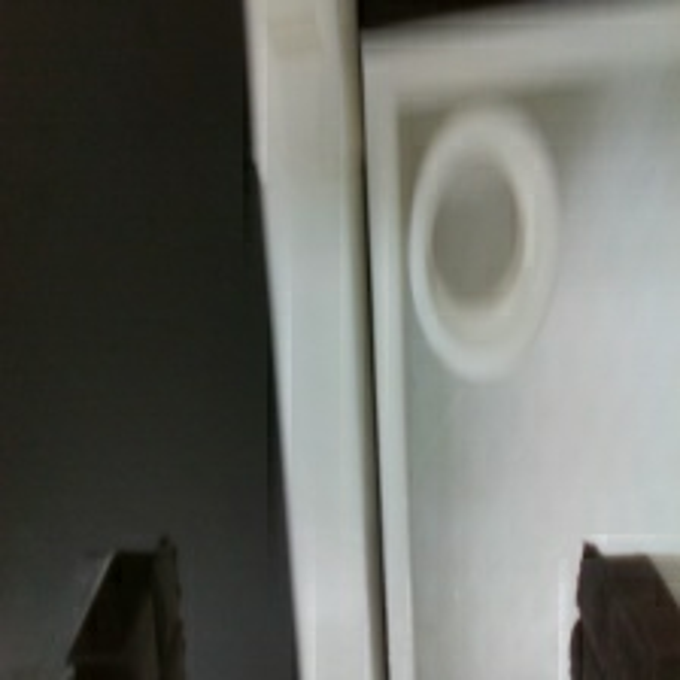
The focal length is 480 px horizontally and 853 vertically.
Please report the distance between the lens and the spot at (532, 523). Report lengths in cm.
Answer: 14.4 cm
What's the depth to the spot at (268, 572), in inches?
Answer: 6.3 in
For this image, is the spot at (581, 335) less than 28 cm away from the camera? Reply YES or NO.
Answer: YES
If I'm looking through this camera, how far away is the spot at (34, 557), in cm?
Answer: 17.7 cm
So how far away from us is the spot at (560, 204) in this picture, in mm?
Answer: 128 mm
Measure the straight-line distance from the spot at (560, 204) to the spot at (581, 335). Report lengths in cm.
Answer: 2.2 cm
